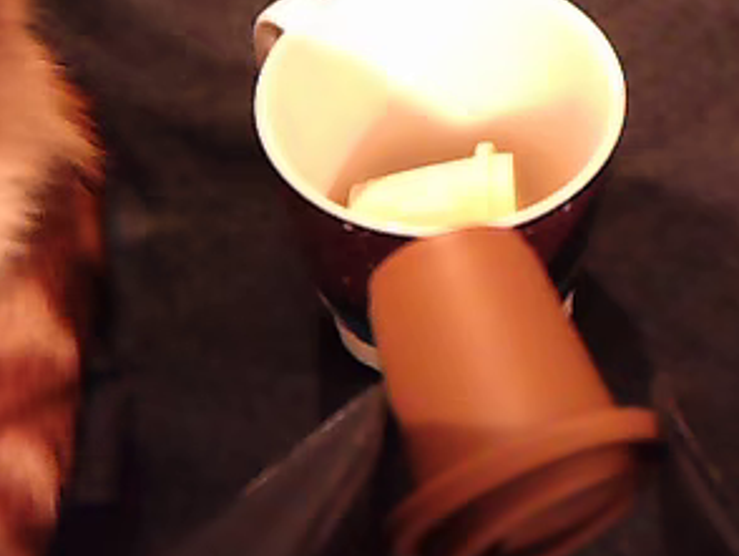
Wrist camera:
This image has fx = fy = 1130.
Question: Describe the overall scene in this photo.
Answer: A dark mug with a bright, pale interior stands on a dark surface, and a cream-coloured capsule lies inside it. In front of the mug, a brown tapered capsule is held between dark gripper fingers. Something orange and white that looks furry shows at the left edge.

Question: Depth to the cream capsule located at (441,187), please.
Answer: Its depth is about 270 mm.

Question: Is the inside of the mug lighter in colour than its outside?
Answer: Yes, the inside is pale while the outside is dark.

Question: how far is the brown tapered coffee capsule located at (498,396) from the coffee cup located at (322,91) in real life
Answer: They're about 161 mm apart.

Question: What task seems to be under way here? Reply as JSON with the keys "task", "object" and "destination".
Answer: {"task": "placing an object into a container", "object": "brown tapered capsule", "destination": "mug with a pale interior"}

